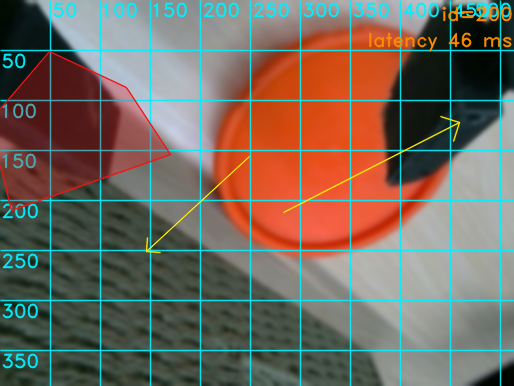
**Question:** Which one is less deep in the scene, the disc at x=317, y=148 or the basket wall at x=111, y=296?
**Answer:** the basket wall

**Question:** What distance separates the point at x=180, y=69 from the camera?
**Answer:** 7.0 inches

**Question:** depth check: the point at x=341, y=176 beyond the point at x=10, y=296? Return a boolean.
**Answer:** true

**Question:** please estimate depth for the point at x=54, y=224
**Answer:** 6.2 inches

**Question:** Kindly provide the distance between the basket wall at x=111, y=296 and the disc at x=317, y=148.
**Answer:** 5.3 inches

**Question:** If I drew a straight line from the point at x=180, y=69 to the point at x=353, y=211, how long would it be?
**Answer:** 5.5 inches

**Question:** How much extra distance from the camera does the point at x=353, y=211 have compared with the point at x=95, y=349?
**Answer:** 3.8 inches

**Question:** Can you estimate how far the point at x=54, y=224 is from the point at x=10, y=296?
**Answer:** 1.5 inches

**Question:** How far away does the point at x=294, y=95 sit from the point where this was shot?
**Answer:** 7.4 inches

